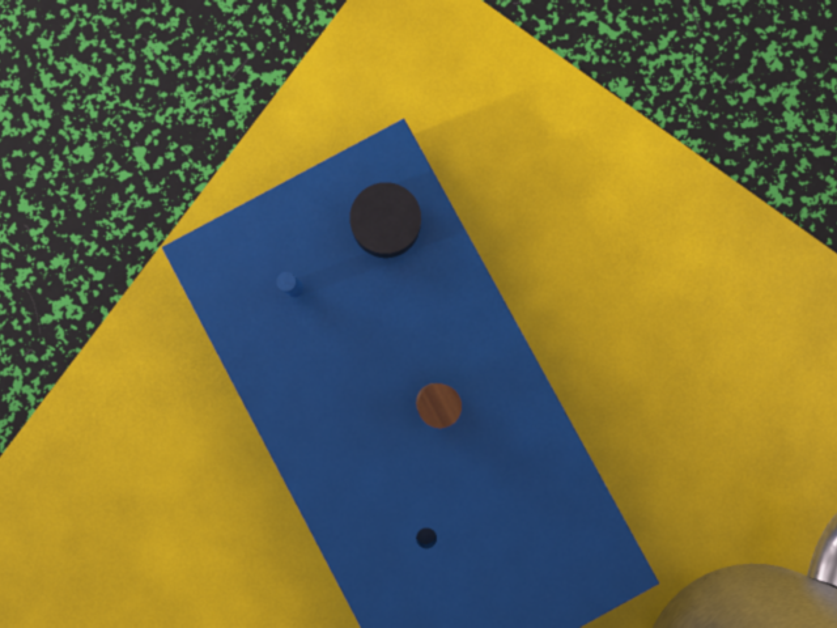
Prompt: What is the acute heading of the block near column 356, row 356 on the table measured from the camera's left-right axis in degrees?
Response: 62 deg

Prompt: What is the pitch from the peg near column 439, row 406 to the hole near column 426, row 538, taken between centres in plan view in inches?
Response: 1.5 inches

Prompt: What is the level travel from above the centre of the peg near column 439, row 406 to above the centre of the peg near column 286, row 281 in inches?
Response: 2.1 inches

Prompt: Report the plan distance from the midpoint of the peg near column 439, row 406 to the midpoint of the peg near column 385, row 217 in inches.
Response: 2.1 inches

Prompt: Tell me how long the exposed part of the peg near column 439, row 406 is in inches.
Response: 0.9 inches

